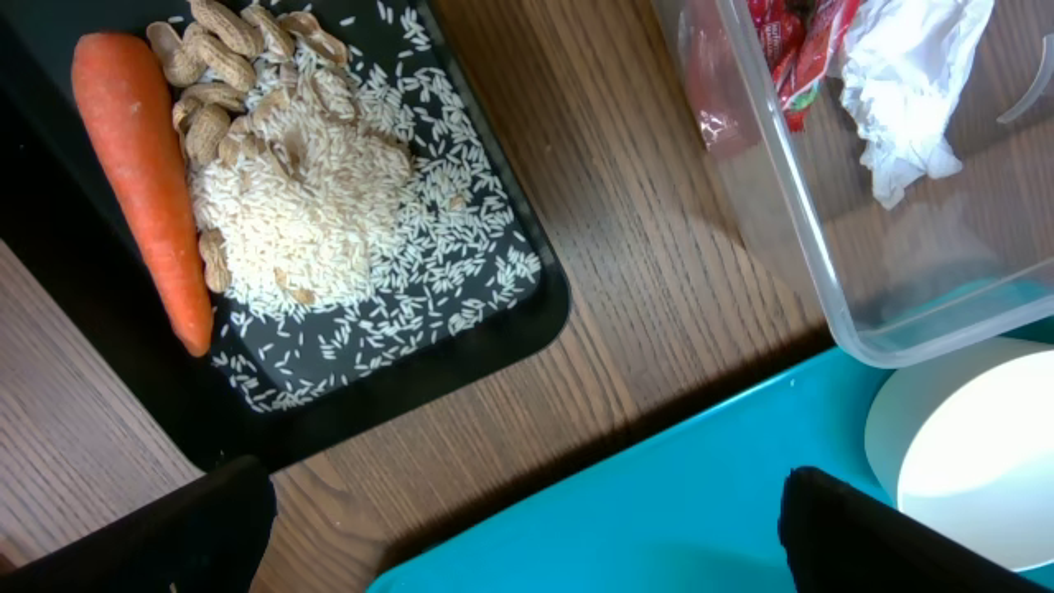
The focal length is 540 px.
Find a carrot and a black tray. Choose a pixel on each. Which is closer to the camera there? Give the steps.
Carrot: pixel (147, 182), depth ~ 21.2 cm
Black tray: pixel (493, 313), depth ~ 26.0 cm
Compare the depths: 21.2 < 26.0
Closer: carrot
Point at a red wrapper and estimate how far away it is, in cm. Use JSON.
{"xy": [788, 48], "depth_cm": 20.5}
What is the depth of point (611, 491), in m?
0.296
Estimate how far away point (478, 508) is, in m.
0.301
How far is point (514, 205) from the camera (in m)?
0.243
